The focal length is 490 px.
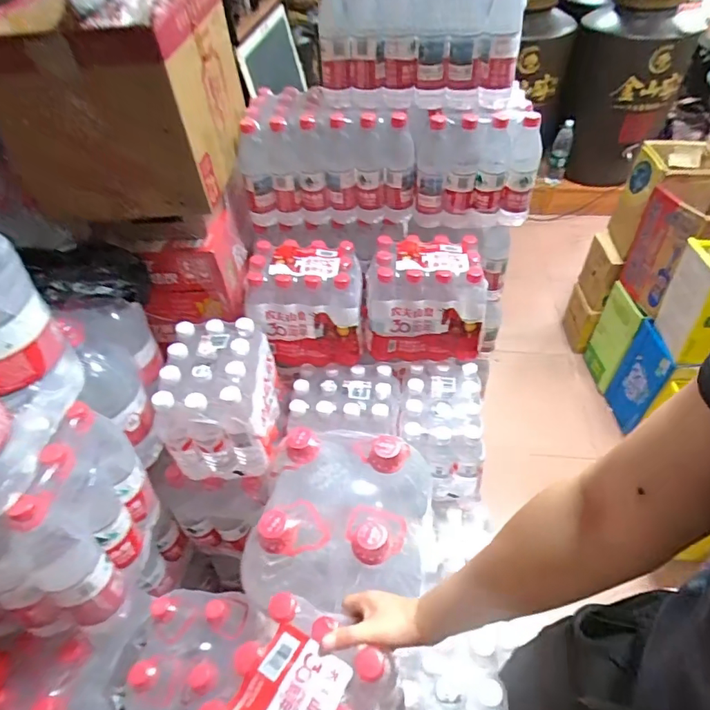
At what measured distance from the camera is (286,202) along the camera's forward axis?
42.32 inches

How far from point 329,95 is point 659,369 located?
1225 mm

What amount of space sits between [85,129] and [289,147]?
386mm

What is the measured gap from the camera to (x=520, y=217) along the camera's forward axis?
3.497ft

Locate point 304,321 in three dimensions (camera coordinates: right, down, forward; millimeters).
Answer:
(-107, -72, 1039)

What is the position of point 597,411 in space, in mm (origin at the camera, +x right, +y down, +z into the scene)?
(953, 224, 1906)

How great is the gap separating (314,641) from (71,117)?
809 millimetres

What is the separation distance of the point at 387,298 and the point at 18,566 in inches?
29.42

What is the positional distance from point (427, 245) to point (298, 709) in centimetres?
83.5

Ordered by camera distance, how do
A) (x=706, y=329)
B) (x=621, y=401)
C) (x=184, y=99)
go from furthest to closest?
(x=621, y=401)
(x=706, y=329)
(x=184, y=99)

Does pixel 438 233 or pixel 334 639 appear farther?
pixel 438 233

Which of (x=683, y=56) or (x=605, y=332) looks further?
(x=683, y=56)

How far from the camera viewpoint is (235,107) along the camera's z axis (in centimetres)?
100.5

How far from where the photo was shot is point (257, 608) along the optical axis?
0.891 metres

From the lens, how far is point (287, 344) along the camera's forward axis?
1083 millimetres

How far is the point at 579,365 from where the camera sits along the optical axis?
1963 mm

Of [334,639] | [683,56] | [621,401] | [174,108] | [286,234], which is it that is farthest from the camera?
[683,56]

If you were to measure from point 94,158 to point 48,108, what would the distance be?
0.297 ft

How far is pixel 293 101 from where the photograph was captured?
1.039 metres

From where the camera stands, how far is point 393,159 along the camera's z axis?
0.999 metres

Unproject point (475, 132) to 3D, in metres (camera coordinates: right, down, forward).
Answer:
(0.233, -0.431, 0.939)

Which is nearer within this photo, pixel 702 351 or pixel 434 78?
pixel 434 78

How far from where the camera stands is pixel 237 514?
1.033m
